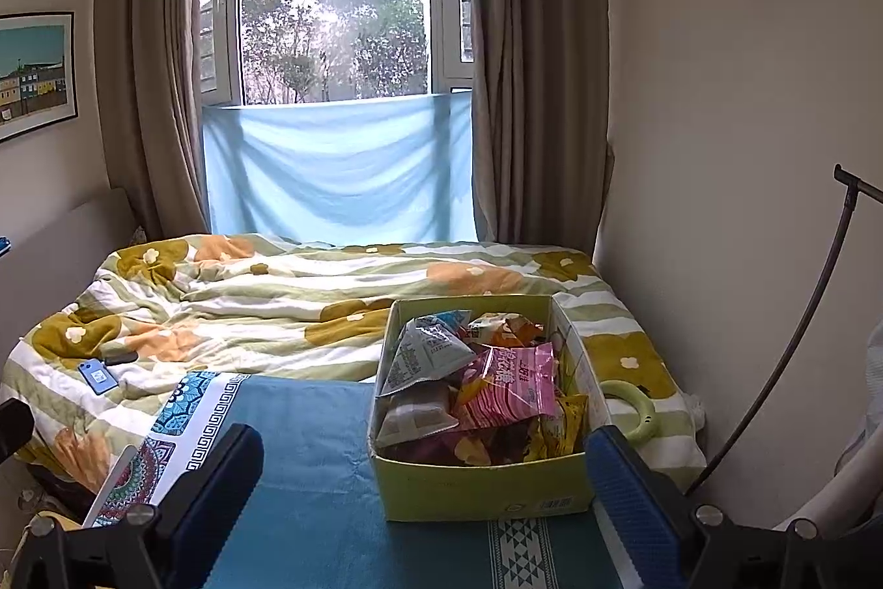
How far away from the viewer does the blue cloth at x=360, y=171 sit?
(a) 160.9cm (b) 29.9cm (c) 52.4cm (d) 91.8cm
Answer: (a)
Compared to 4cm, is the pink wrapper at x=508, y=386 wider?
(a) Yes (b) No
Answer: (a)
